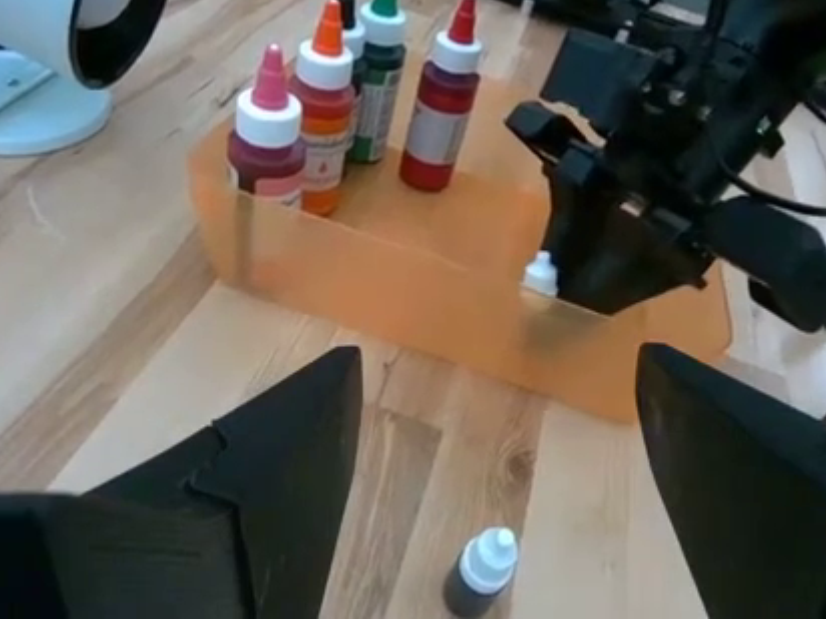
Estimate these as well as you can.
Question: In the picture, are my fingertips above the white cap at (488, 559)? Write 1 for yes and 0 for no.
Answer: 1

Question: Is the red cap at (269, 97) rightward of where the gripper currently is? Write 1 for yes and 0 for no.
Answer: 0

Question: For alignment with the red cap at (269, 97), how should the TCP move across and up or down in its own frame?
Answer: Left 0.083m / up 0.029m

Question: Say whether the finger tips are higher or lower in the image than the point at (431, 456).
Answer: Higher

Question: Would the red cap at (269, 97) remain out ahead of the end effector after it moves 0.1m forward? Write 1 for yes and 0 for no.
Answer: 1

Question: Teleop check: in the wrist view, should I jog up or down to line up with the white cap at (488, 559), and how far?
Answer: Down 0.108m

